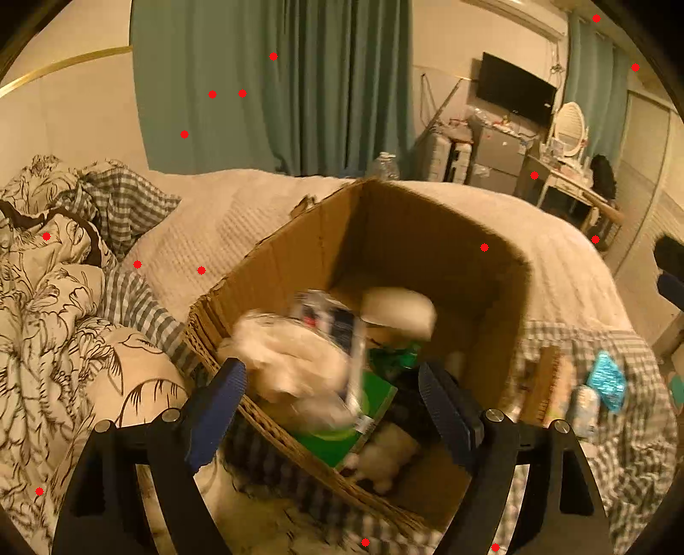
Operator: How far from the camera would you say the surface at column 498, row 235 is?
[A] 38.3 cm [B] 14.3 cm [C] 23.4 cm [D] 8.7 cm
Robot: [C]
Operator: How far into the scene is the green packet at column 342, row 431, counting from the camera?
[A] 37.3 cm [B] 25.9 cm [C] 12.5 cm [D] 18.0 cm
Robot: [D]
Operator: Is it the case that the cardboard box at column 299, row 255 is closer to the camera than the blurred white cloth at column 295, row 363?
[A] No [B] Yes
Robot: [A]
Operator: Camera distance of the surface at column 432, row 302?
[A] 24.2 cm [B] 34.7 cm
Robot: [B]
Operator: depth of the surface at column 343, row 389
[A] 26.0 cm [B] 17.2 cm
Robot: [B]
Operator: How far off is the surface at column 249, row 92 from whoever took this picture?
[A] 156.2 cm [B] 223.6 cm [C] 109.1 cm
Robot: [C]
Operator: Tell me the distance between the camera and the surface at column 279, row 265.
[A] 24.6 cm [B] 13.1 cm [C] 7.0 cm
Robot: [A]
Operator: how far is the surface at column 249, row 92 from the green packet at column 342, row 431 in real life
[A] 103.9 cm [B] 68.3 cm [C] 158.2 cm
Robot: [C]
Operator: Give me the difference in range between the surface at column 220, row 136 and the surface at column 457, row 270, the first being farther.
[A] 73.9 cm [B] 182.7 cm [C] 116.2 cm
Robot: [A]
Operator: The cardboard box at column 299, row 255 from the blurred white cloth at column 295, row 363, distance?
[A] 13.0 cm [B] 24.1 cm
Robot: [A]
